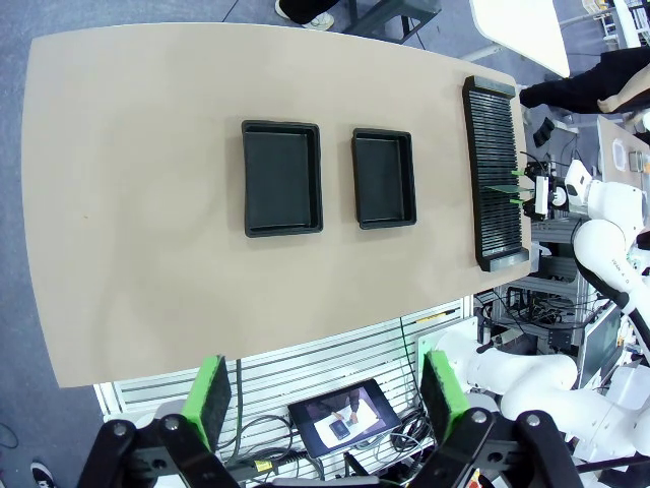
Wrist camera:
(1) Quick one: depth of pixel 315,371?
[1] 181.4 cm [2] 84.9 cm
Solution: 2
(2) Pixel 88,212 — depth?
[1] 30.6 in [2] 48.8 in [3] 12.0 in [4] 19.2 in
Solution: 4
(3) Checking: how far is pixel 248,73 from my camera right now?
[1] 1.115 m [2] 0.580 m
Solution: 2
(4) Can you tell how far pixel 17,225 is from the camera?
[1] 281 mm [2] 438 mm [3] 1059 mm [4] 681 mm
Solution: 3
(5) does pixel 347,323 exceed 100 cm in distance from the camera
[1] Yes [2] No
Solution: 2
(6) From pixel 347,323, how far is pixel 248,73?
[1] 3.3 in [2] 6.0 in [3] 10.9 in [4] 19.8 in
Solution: 4
